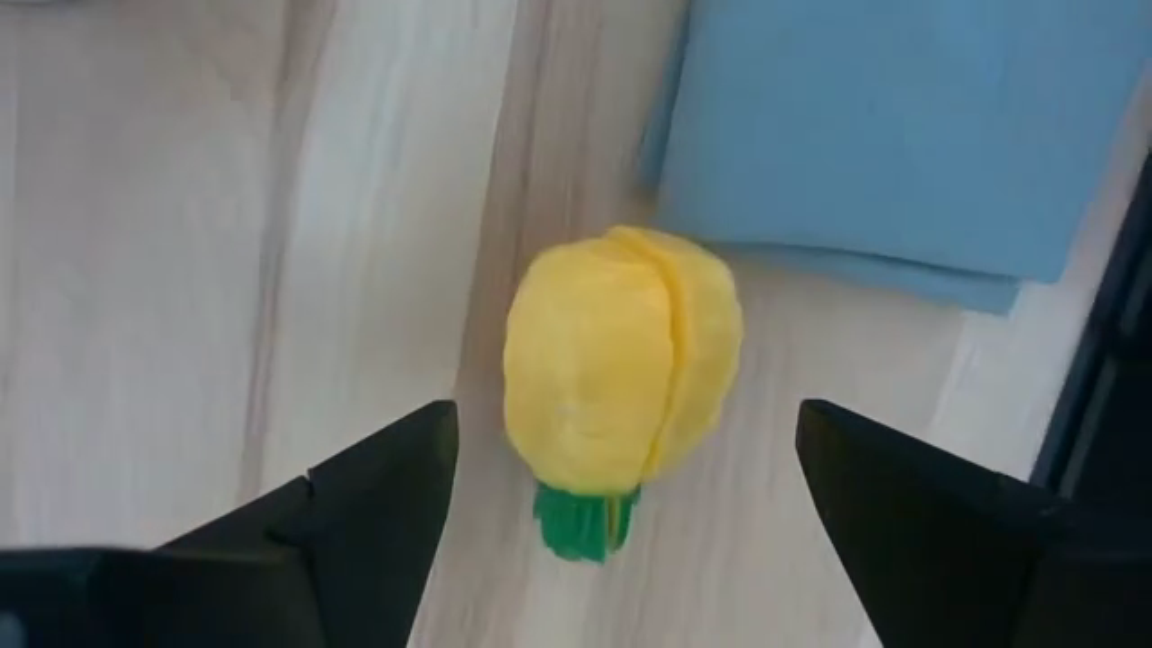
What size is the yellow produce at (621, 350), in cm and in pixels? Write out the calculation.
Physical size ≈ 7.6 cm
Endpoints: (591, 560), (639, 227)
Apparent size = √((639 - 591)² + (560 - 227)²) = 336 px
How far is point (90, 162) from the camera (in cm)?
11.7
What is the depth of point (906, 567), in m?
0.08
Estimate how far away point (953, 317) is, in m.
0.16
